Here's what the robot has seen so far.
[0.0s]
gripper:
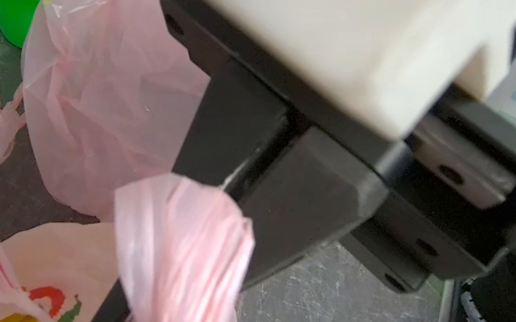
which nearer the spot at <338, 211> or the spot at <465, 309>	the spot at <338, 211>
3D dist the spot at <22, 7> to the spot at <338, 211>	46.9 cm
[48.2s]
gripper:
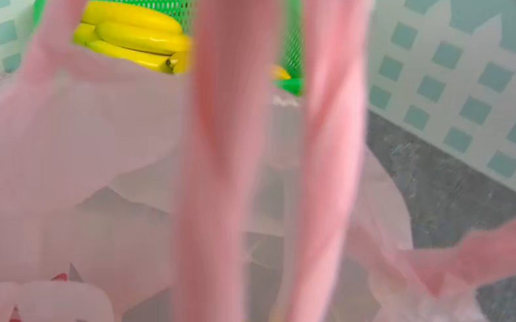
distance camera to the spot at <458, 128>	66.6 cm
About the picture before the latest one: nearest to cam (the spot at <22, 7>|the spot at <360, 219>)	the spot at <360, 219>
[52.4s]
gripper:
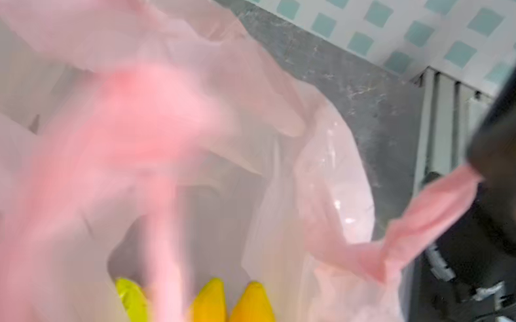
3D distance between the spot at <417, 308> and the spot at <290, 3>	45.3 cm
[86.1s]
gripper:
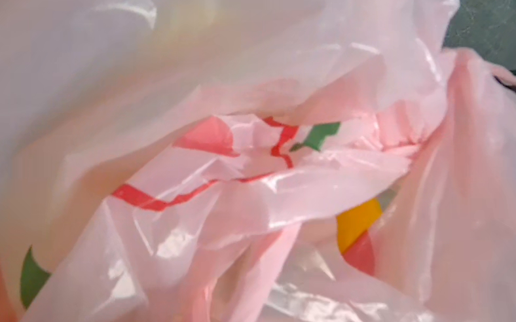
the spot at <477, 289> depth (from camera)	13.1 cm
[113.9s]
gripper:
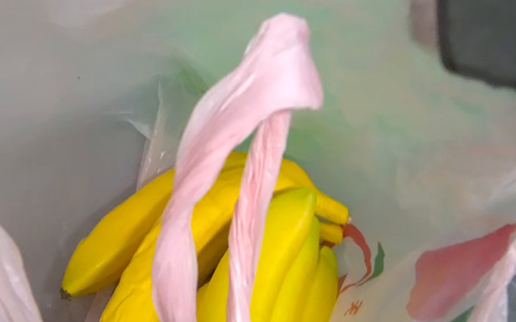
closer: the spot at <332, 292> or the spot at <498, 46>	the spot at <498, 46>
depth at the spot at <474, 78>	7.9 cm
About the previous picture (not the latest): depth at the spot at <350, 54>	11.4 cm
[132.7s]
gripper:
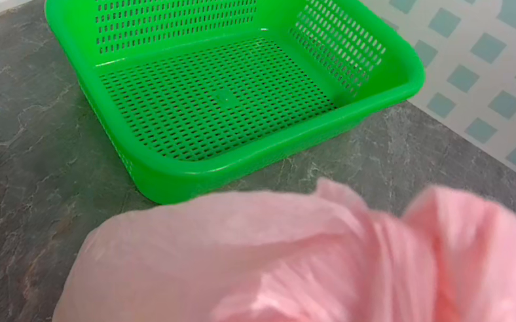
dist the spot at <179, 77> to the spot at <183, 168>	23.1 cm
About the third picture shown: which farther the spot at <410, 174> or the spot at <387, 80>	the spot at <387, 80>
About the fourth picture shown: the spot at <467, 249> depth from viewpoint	13.3 cm
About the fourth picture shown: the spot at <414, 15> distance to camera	12.5 cm
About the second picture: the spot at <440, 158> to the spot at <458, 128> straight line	7.4 cm
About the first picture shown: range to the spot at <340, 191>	9.7 cm
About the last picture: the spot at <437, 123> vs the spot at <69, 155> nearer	the spot at <69, 155>
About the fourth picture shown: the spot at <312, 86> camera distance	11.4 cm
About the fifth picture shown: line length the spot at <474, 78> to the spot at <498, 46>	0.6 cm
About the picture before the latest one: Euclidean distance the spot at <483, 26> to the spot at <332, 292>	22.8 cm
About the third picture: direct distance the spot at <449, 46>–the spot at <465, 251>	34.0 cm
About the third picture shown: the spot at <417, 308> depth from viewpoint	39.9 cm
